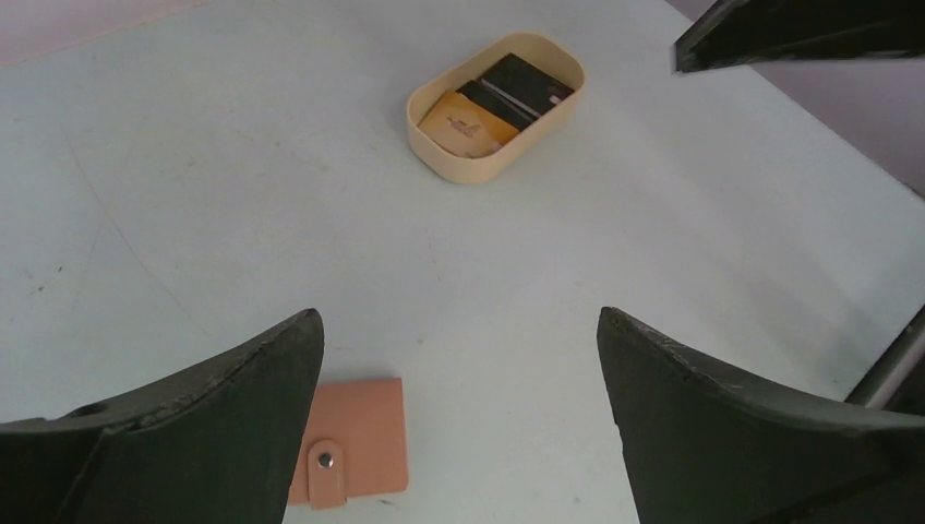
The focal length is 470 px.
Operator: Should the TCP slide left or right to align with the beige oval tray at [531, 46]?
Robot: right
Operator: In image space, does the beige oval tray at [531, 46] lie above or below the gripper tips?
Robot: above
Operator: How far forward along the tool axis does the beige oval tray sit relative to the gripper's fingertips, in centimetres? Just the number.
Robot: 40.7
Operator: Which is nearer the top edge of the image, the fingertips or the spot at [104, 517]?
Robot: the fingertips
